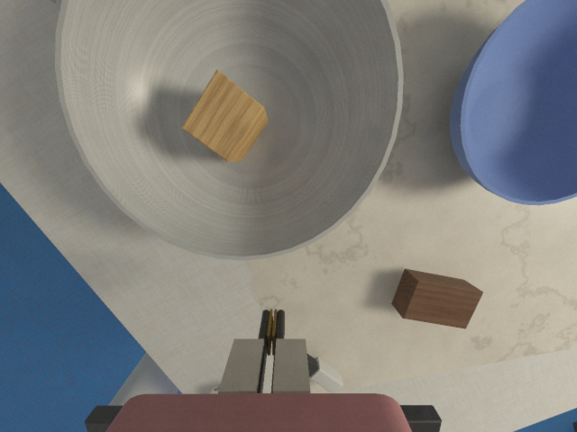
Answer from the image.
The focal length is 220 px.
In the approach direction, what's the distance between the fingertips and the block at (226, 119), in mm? 27 millimetres
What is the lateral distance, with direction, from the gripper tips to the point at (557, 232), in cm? Right by 28.2 centimetres
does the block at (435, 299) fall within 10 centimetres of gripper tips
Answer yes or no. No
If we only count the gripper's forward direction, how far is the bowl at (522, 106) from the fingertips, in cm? 8.6 centimetres
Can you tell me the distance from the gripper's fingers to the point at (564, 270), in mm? 318 millimetres
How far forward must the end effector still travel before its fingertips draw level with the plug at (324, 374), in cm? 6.8 centimetres
